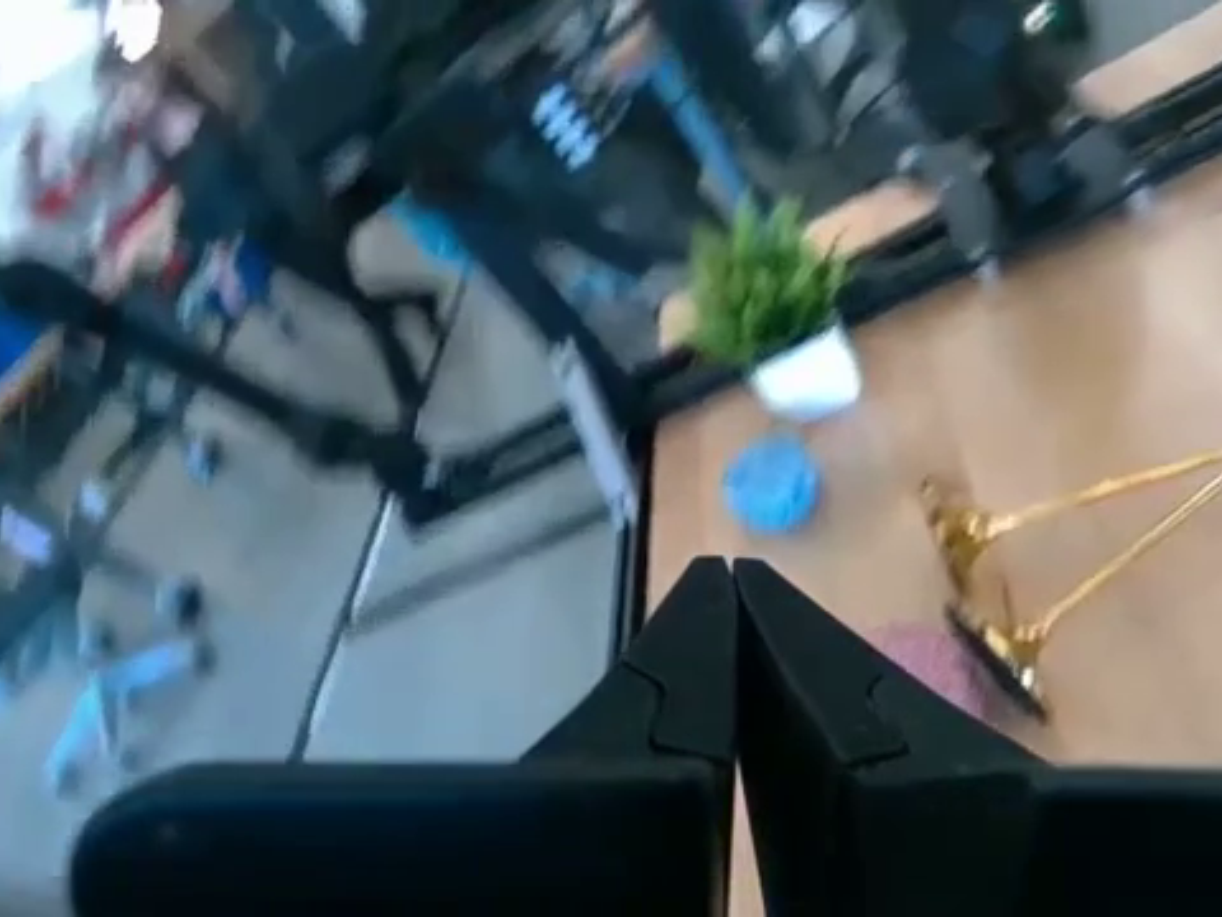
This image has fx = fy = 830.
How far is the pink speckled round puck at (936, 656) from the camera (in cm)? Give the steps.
Real size ≈ 4.9 cm
Endpoints: (897, 627), (983, 693)
Size in the image = √((983 − 897)² + (693 − 627)²) = 108 px
Depth = focal length × real size / size in the image = 830 × 4.9 / 108 = 37.7 cm
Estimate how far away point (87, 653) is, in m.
3.16
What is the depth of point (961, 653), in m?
0.39
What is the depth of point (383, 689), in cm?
219.9
